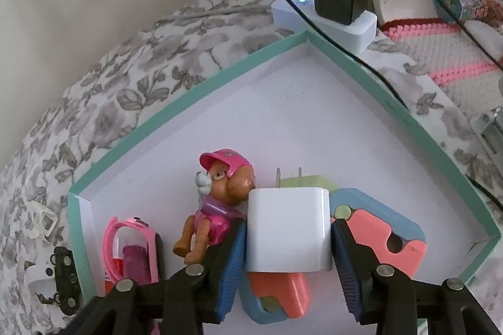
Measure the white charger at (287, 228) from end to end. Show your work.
Physical size ≈ 3.9 cm
Edges: (287, 187), (289, 272)
Apparent size = √((289 - 287)² + (272 - 187)²) = 85 px
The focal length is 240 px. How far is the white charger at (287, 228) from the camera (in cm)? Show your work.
Distance from the camera = focal length · physical size / apparent size = 240 · 3.9 / 85 = 11.0 cm
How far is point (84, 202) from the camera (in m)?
0.184
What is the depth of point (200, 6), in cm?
31.8
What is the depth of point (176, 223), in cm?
17.0
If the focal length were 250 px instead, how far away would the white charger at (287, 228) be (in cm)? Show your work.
Distance from the camera = focal length · physical size / apparent size = 250 · 3.9 / 85 = 11.5 cm
